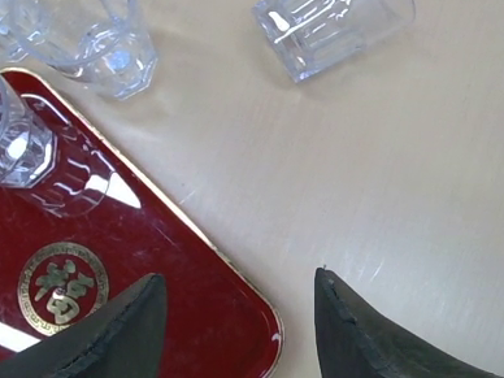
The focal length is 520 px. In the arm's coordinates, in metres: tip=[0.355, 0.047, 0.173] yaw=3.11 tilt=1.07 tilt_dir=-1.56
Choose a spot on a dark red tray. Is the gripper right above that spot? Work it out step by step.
Dark red tray: pixel (190, 331)
Going straight down, the gripper lands at: (264, 299)
Error right in the image ≈ -0.043 m
Error up in the image ≈ -0.017 m
Image right, in the arm's axes = (cos(yaw), sin(yaw)) = (cos(3.11), sin(3.11)) = (-1.000, 0.032)
Image up, in the arm's axes = (-sin(yaw), cos(yaw)) = (-0.032, -1.000)
Move = error right · image right + error up · image up = -0.043 · (-1.000, 0.032) + (-0.017) · (-0.032, -1.000) = (0.044, 0.016) m
Target = tip + move = (0.355, 0.047) + (0.044, 0.016) = (0.399, 0.063) m
Distance to move = √(0.044² + 0.016²) = 0.047 m
Lined up (within 0.02 m)? 0.047 ≥ 0.02, so no
